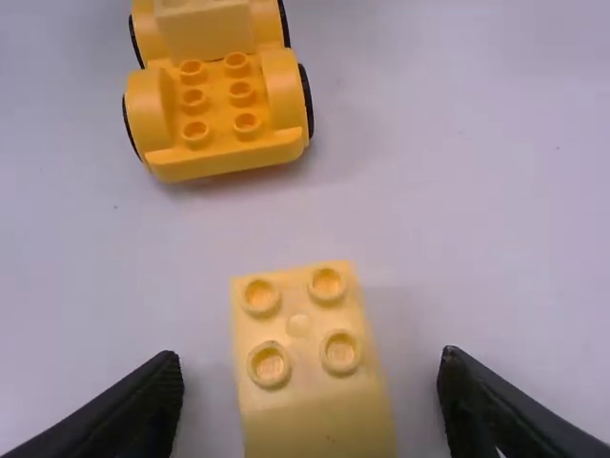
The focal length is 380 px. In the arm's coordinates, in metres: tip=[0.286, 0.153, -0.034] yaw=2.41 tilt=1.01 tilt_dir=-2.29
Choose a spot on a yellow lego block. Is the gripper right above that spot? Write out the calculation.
Yellow lego block: pixel (312, 393)
Spot straight below the gripper: (308, 370)
Error right in the picture ≈ 0.000 m
Error up in the picture ≈ -0.008 m
Picture right, in the arm's axes = (cos(yaw), sin(yaw)) = (cos(2.41), sin(2.41)) = (-0.744, 0.668)
Picture up, in the arm's axes = (-sin(yaw), cos(yaw)) = (-0.668, -0.744)
Move = error right * picture right + error up * picture up = 0.000 * (-0.744, 0.668) + (-0.008) * (-0.668, -0.744) = (0.005, 0.006) m
Goal = tip + move = (0.286, 0.153) + (0.005, 0.006) = (0.291, 0.159) m
Length of the move = sqrt(0.005^2 + 0.006^2) = 0.008 m
Lined up (within 0.02 m)? 0.008 < 0.02, so yes
